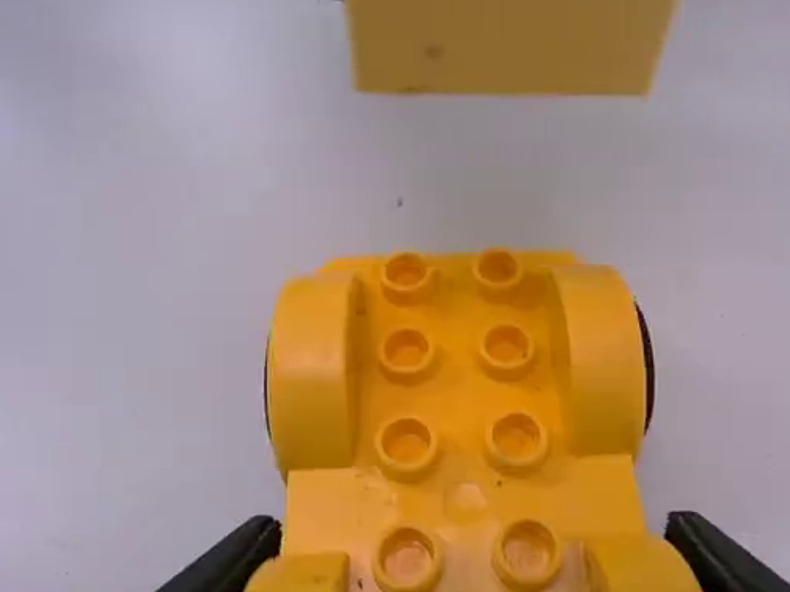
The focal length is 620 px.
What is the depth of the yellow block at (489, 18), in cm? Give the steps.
Physical size ≈ 3.2 cm
Opposite edges: (347, 18), (671, 18)
Size in the image = 671 − 347 = 324 px
Distance = focal length × physical size ÷ size in the image = 620 × 3.2 ÷ 324 = 6.1 cm
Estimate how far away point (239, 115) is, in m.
0.17
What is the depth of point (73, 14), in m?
0.20
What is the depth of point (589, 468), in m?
0.09
